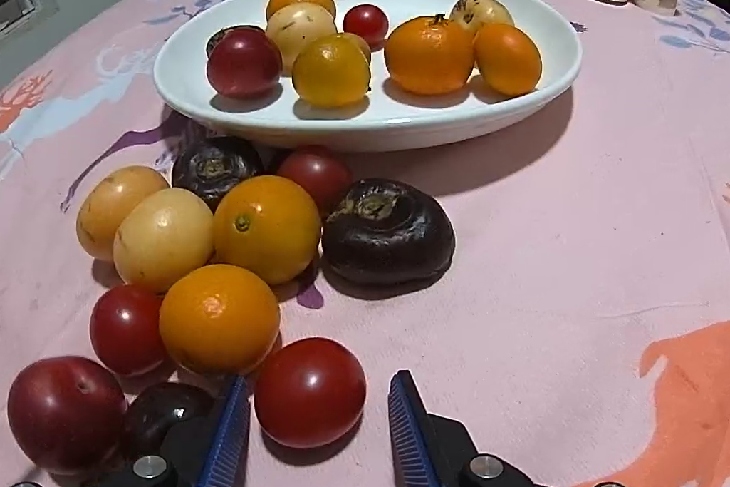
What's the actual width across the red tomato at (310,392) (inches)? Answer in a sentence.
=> The physical width of the red tomato at (310,392) comes out to 1.2 in.
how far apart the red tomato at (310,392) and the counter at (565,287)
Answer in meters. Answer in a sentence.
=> The direct distance between the red tomato at (310,392) and the counter at (565,287) works out to 0.097 m.
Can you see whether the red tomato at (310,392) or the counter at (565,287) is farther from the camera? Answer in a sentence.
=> Of the red tomato at (310,392) and the counter at (565,287), the one with the larger depth is the counter.
